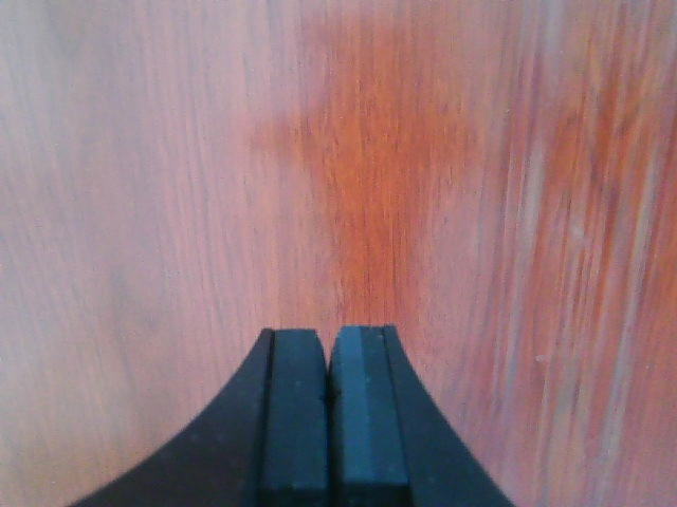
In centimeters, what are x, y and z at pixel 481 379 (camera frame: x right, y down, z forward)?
(7.6, 7.3, 25.7)

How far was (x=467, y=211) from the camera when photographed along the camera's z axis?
22.9 cm

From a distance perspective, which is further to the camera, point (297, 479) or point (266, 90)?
point (266, 90)

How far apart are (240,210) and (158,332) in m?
0.079

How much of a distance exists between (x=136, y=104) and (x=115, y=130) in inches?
0.60

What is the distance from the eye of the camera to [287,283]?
0.247 metres

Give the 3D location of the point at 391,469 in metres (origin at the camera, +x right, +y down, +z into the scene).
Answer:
(0.009, 0.031, 0.069)

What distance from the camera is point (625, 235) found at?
0.744 ft

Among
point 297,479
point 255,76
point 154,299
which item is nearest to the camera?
point 297,479

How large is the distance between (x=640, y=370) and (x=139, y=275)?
241mm

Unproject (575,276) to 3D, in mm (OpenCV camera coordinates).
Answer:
(111, 20, 235)

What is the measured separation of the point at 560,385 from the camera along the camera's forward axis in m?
0.255

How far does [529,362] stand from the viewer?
0.823ft

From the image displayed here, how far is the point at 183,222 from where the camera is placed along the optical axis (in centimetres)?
23.7

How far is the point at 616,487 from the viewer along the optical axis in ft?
0.893

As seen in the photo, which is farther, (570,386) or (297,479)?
(570,386)

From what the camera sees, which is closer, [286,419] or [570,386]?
[286,419]

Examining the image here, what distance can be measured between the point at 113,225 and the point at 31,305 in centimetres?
6.3

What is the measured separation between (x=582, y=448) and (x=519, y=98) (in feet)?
0.592

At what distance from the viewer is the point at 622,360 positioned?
248 millimetres

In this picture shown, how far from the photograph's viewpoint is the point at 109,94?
21.4 cm

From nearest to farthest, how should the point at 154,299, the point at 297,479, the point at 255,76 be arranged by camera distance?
the point at 297,479, the point at 255,76, the point at 154,299
